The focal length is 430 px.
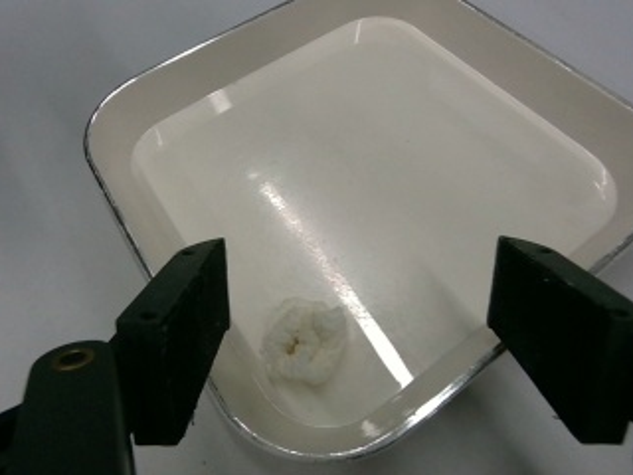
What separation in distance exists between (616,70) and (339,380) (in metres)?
0.161

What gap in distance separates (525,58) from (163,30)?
16.1cm

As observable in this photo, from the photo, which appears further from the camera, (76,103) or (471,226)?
(76,103)

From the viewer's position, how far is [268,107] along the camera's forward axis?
0.560 ft

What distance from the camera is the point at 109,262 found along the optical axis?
0.144 meters

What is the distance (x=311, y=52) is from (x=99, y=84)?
9.5 cm

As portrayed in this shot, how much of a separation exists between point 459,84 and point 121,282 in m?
0.143

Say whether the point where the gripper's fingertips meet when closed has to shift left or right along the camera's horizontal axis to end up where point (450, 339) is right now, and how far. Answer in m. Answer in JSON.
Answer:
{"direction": "right", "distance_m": 0.027}

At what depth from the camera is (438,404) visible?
9.5 centimetres

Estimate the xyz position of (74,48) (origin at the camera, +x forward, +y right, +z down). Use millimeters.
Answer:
(204, -115, -90)

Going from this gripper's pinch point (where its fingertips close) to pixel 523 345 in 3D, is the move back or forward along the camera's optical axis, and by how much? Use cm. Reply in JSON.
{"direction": "back", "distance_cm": 2.9}

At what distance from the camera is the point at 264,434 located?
9.8cm

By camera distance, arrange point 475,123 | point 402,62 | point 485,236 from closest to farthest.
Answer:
point 485,236
point 475,123
point 402,62

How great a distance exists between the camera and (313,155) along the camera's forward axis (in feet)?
0.513

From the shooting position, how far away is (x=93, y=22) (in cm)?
21.3

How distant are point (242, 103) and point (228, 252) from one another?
2.67 inches

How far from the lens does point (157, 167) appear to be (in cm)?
16.1

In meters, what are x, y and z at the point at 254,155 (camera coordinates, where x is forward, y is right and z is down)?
(0.159, -0.023, -0.030)

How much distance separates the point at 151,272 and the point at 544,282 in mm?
94

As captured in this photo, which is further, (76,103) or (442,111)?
(76,103)

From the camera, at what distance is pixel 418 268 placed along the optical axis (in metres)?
0.130

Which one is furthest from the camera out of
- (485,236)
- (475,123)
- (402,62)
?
(402,62)

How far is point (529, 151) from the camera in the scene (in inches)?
5.83

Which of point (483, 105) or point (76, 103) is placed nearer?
point (483, 105)

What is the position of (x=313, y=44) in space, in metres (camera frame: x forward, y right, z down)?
(0.187, -0.001, -0.084)

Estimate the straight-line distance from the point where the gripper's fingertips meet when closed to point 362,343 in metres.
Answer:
0.022

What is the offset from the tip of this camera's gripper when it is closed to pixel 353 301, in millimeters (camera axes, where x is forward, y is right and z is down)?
(14, 1, 10)
